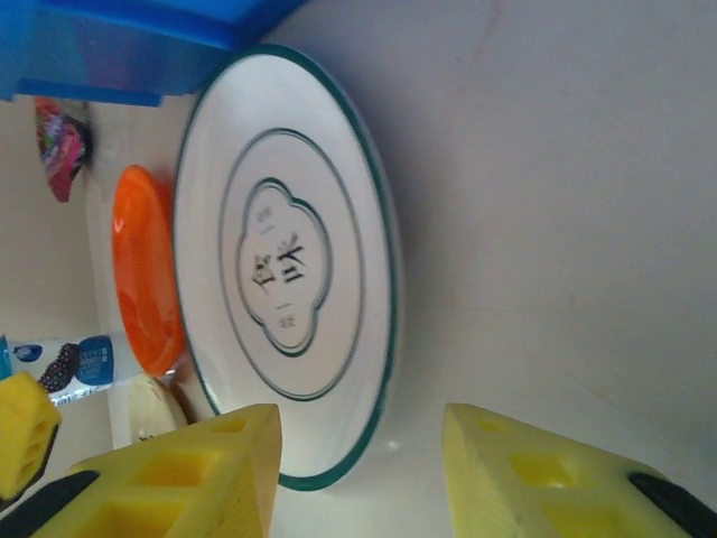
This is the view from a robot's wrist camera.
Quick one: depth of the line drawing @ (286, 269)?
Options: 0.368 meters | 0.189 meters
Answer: 0.189 meters
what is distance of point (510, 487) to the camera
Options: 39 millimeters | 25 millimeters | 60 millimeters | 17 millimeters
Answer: 60 millimeters
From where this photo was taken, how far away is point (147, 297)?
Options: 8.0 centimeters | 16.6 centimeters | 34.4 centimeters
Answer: 34.4 centimeters
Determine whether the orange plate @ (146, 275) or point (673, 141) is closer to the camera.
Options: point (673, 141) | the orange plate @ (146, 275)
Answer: point (673, 141)
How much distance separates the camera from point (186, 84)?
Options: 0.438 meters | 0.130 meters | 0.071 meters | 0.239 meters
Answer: 0.239 meters
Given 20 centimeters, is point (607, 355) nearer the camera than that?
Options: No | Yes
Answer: Yes
